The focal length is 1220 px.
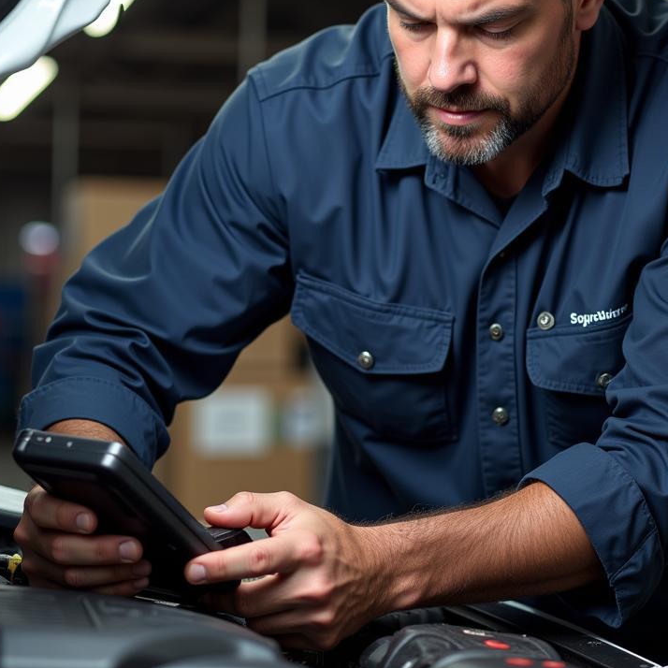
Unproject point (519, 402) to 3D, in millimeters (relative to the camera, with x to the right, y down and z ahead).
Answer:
(202, 75, 1331)

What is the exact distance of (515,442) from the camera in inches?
52.6

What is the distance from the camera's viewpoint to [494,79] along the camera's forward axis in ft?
3.92

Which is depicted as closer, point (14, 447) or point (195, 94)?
point (14, 447)

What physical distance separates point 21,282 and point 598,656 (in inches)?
575

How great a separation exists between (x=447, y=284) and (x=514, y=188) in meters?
0.14

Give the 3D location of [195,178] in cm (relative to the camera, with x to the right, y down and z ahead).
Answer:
(-17, -19, 146)

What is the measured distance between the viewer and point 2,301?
1374 cm

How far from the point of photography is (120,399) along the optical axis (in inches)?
48.6

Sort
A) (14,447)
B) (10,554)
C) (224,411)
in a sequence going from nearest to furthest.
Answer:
(14,447) < (10,554) < (224,411)

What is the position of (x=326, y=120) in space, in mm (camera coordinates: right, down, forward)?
(-9, -253, 1440)

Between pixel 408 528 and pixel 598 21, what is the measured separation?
26.6 inches

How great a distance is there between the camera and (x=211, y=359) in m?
1.41

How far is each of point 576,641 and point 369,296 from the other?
1.59 feet

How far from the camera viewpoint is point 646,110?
4.35 feet

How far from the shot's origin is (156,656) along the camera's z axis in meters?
0.73

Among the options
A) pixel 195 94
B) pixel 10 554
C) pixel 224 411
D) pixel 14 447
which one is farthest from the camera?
pixel 195 94

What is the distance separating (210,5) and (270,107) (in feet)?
23.0

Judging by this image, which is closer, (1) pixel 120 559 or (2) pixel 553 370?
(1) pixel 120 559

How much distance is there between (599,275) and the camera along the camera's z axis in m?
1.30

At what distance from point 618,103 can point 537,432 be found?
1.24 ft

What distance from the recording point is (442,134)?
1.24 m

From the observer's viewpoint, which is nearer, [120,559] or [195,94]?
[120,559]
